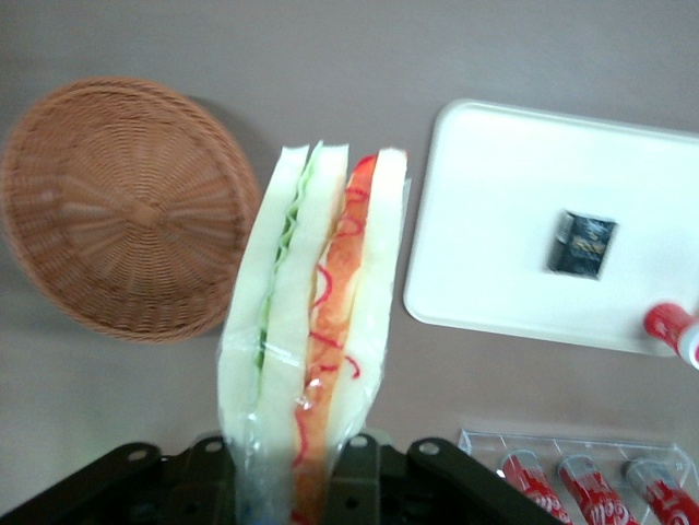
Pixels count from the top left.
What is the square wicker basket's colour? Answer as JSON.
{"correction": "The wicker basket is round, not square.", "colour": "brown"}
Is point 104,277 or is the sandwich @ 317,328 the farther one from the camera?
Point 104,277.
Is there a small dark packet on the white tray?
Yes, a small dark packet is on the white tray.
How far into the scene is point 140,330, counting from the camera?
50.2 cm.
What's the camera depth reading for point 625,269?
52.0 cm.
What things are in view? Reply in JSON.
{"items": ["wrapped sandwich", "round wicker basket", "white tray", "small dark packet", "red and white bottle-like item", "clear container", "red cans or bottles", "black gripper"]}
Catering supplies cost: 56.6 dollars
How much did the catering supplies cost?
The catering supplies cost 56.6 dollars.
